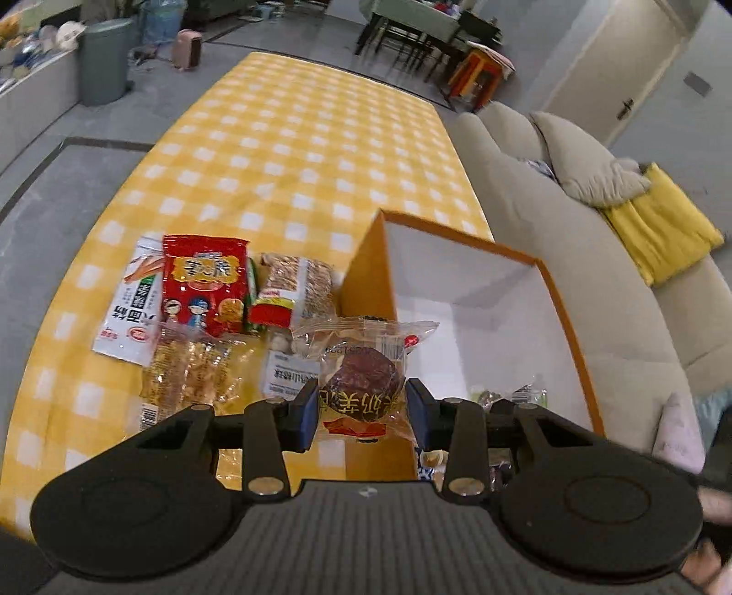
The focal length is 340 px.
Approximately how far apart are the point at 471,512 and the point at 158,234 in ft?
1.26

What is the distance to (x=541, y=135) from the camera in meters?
1.02

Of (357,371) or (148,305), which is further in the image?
(148,305)

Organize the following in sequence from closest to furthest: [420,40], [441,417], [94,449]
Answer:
[441,417] → [94,449] → [420,40]

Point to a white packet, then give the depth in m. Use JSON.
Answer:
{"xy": [133, 307], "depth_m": 0.261}

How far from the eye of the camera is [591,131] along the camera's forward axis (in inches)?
84.75

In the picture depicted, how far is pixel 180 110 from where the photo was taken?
1.13 meters

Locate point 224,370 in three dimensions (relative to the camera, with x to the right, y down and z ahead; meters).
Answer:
(-0.111, 0.051, 0.247)

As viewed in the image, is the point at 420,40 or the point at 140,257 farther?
the point at 420,40

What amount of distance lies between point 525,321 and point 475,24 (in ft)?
10.40

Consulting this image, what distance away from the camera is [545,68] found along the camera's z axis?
181.4 cm

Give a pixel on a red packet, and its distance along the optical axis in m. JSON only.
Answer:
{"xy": [204, 284], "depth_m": 0.284}

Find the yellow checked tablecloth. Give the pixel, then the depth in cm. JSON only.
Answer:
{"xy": [298, 137], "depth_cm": 52.8}

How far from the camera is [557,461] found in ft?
0.20

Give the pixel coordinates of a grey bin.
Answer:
(105, 60)

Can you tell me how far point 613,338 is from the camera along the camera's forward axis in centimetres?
57.7

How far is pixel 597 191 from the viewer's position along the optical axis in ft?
3.02

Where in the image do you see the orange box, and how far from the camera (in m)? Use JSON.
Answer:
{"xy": [366, 275], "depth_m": 0.295}

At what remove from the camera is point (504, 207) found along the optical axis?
813 millimetres

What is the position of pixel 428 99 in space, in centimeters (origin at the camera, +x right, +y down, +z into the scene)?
(50.1, -165.7, 236.4)

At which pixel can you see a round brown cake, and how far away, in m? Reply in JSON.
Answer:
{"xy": [364, 380], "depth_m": 0.131}

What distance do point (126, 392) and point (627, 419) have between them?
0.72 meters

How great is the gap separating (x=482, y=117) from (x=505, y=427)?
1.33 meters
